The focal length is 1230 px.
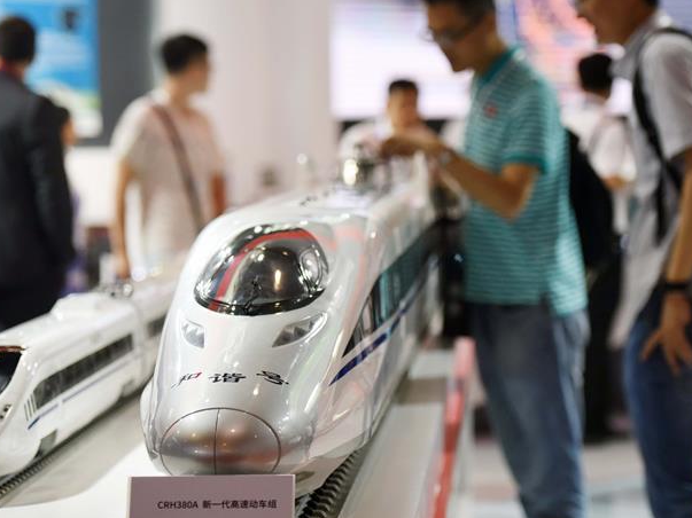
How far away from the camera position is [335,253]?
2.24m

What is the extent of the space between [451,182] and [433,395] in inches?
22.8

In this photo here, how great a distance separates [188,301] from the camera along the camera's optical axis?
7.08 feet

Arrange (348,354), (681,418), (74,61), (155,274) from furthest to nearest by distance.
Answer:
(74,61) > (155,274) > (681,418) > (348,354)

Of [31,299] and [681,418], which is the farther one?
[31,299]

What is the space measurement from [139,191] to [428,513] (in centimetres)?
258

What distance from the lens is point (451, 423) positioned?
10.9ft

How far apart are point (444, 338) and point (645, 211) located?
40.7 inches

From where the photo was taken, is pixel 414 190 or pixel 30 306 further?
pixel 30 306

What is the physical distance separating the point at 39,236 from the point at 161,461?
7.80 ft

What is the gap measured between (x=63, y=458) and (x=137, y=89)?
18.7 ft

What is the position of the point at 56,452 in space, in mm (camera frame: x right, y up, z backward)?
(-587, -393, -2507)

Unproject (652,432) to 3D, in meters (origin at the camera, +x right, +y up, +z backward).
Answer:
(0.67, -0.38, -2.72)

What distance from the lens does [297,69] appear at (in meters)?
7.90

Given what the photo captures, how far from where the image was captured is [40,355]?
7.64 feet

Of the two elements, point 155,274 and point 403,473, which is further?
point 155,274

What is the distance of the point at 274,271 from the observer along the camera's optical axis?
2.14 metres

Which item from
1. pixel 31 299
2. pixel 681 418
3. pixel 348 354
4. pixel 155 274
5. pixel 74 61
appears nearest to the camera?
pixel 348 354

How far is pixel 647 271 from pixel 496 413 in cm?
58

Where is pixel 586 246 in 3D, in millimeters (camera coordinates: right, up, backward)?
(656, 33, -3367)

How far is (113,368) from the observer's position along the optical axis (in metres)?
2.66

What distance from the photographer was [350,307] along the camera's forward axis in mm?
2169

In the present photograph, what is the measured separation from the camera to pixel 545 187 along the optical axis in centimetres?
301
